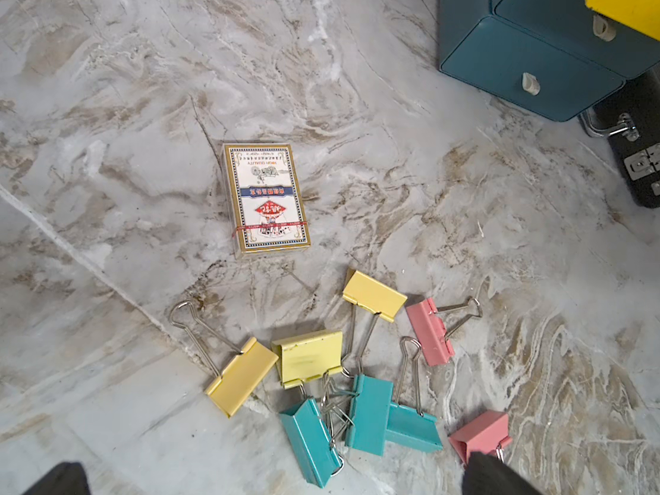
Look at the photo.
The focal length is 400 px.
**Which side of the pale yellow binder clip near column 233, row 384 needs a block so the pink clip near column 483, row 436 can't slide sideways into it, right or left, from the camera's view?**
right

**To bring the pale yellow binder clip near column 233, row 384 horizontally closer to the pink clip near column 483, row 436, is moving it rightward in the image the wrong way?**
no

